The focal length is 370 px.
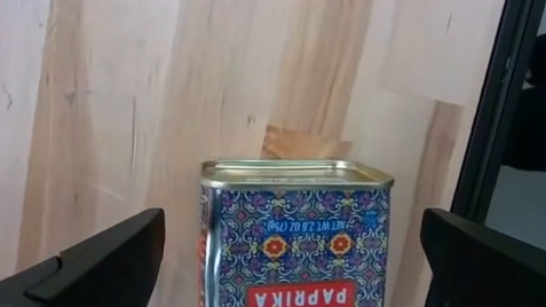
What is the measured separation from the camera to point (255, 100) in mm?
157

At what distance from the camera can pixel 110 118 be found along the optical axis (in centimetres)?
14.6

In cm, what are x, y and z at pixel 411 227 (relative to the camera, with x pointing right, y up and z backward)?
(6.7, -3.6, -18.0)

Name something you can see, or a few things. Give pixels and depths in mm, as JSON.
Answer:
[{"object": "black frame rail", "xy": [495, 143], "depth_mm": 182}, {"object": "small tin labelled smoked paprika", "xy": [294, 260], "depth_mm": 121}]

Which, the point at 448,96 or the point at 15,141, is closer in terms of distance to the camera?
the point at 15,141

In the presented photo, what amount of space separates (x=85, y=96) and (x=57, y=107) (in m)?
0.011

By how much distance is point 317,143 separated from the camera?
0.165 m

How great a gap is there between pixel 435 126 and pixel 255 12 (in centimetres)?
9.8

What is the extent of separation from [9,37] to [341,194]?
0.134m

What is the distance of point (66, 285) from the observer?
0.061 metres

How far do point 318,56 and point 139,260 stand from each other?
0.111 meters

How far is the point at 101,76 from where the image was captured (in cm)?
14.3

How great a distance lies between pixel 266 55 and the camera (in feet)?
0.509

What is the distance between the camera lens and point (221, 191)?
112 mm

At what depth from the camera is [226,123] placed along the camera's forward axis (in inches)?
6.12

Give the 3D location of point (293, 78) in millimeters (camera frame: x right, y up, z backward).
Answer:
(9, 32, -159)

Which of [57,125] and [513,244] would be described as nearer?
[513,244]
